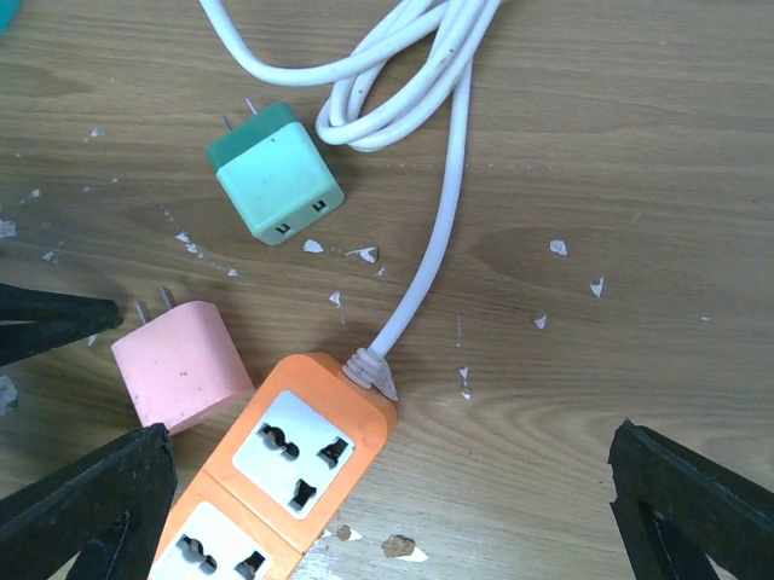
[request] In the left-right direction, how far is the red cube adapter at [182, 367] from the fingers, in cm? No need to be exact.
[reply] Roughly 8 cm left for the red cube adapter at [182, 367].
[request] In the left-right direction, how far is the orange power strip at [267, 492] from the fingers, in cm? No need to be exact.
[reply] Roughly 4 cm left for the orange power strip at [267, 492].
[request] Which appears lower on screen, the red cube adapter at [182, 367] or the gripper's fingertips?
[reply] The gripper's fingertips are lower in the 2D image.
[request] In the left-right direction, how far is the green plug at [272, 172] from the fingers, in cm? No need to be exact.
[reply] Roughly 5 cm left for the green plug at [272, 172].
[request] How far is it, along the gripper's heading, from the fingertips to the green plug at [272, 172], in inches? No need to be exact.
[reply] 5 in more.
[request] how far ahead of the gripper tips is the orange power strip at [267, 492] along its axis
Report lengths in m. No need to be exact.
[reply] Looks like 0.05 m.
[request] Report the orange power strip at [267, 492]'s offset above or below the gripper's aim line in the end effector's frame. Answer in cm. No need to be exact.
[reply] In the gripper's frame, the vertical correction needed to align with the orange power strip at [267, 492] is 7 cm down.
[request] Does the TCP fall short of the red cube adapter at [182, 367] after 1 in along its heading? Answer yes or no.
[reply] Yes.
